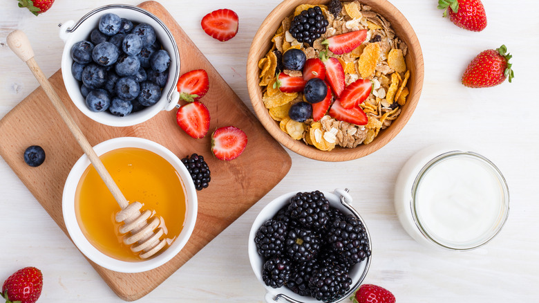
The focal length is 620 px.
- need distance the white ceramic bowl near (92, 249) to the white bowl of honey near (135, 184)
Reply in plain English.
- 5.0 cm
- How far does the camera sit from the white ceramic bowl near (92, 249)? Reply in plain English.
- Its depth is about 38.7 cm.
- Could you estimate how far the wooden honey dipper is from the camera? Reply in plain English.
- I'd estimate 37.7 cm.
